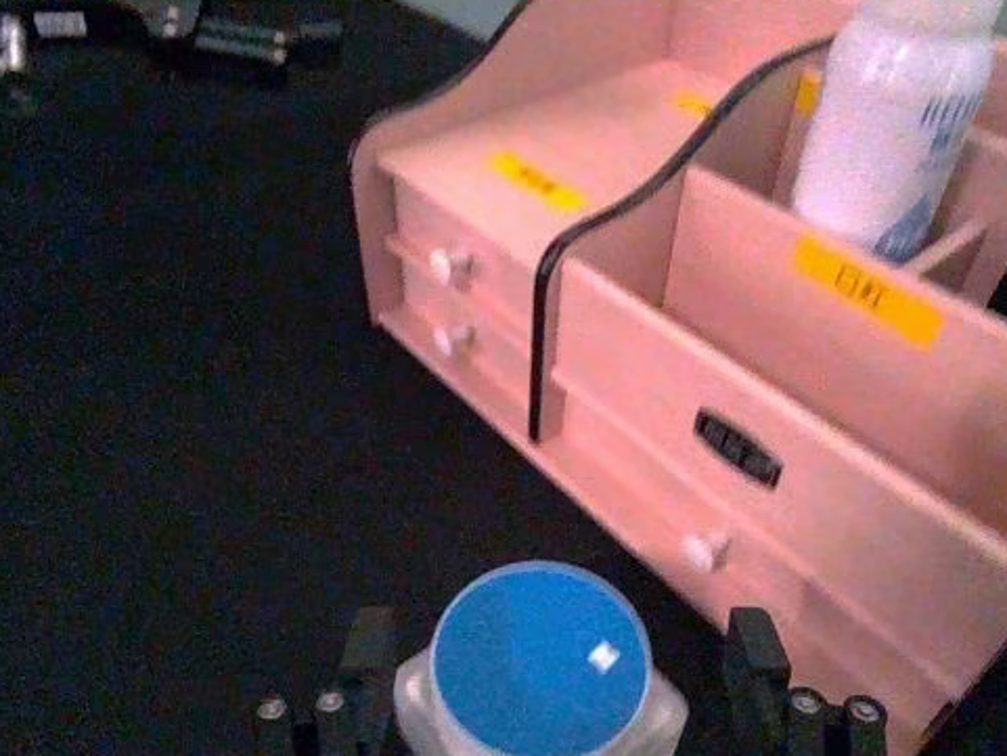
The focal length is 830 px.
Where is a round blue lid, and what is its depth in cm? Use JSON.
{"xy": [543, 683], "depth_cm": 19.7}
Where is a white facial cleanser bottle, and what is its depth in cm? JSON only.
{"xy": [899, 70], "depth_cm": 22.2}
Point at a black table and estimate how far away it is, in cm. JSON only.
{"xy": [112, 415], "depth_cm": 33.6}
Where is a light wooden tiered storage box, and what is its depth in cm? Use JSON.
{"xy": [863, 424], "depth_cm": 26.8}
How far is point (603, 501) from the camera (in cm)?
30.0
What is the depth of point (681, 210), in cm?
29.2
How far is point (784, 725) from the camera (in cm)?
13.5
